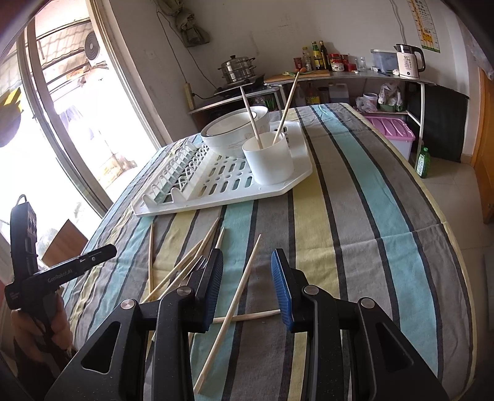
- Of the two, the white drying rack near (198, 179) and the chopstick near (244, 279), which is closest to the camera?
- the chopstick
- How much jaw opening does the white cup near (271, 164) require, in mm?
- 62 millimeters
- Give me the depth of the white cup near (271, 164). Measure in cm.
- 26.2 centimeters
